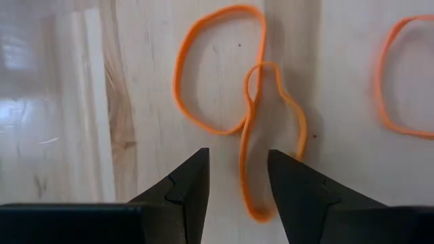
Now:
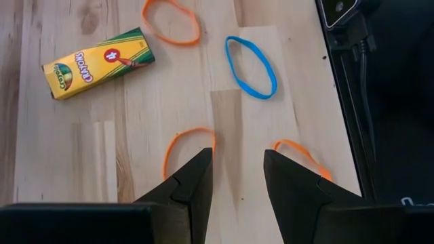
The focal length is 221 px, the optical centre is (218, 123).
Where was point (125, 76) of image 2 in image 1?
out of view
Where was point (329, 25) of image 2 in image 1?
out of view
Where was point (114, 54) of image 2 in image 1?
out of view
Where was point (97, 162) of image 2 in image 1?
[79, 74]
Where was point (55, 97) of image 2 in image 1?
out of view
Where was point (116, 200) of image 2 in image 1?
[108, 132]
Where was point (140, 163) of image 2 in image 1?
[140, 74]
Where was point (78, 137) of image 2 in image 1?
[51, 38]
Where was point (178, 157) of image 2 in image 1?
[200, 63]
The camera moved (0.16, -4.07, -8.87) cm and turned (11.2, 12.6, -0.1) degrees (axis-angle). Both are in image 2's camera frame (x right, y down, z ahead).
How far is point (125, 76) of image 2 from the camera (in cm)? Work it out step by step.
Same point in image 1: out of view, so can't triangulate
Estimated depth: about 21.9 cm
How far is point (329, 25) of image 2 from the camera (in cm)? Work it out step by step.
Same point in image 1: out of view, so can't triangulate
Estimated depth: about 22.9 cm
